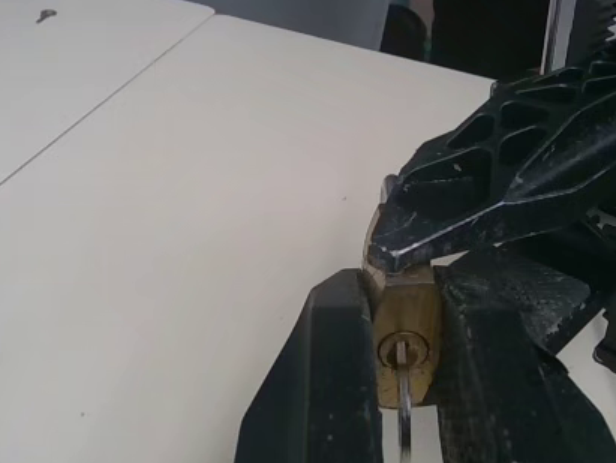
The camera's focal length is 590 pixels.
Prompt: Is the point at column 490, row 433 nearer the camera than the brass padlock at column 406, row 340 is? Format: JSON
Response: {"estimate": true}

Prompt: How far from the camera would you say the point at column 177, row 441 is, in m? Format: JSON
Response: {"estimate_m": 0.235}

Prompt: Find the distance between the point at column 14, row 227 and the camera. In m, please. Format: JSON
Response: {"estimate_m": 0.326}

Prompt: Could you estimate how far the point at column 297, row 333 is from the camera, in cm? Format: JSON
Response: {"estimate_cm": 7.8}

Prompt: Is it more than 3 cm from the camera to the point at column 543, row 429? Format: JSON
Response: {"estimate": true}

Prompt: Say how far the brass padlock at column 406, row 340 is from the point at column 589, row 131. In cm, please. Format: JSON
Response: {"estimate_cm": 5.4}

